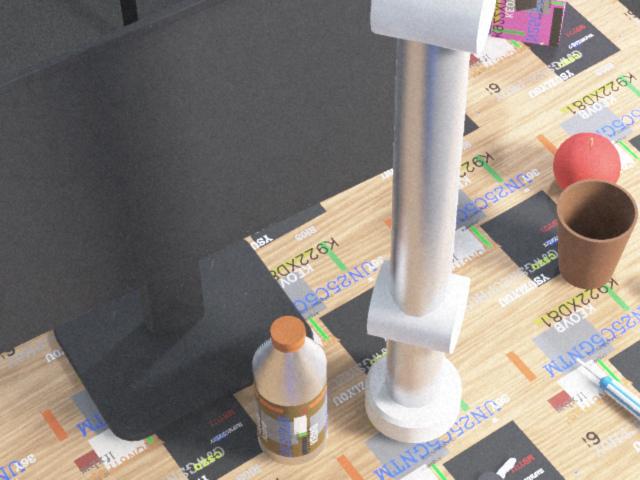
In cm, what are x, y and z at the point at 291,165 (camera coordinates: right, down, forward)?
(-2.6, -6.8, 149.9)

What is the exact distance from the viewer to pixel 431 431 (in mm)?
1521

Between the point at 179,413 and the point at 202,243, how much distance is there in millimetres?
167

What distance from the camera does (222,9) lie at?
4.268 feet

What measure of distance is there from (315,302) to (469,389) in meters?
0.181

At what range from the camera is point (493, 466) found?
1.521m

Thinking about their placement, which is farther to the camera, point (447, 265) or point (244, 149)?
point (244, 149)

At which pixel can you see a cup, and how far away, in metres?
[596,220], 1.644 metres

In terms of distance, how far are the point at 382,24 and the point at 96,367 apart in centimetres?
59.9

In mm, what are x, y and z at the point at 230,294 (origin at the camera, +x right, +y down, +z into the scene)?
(-89, 54, 1632)

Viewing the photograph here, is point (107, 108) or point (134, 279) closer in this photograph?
point (107, 108)

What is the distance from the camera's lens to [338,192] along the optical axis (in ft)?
5.159

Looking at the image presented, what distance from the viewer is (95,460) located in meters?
1.529

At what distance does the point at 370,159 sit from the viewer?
1561 mm

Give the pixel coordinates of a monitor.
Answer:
(178, 187)

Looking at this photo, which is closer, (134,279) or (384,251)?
(134,279)

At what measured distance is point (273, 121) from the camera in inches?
56.64

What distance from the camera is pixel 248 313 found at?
1617mm

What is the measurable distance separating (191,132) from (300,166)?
0.499 ft
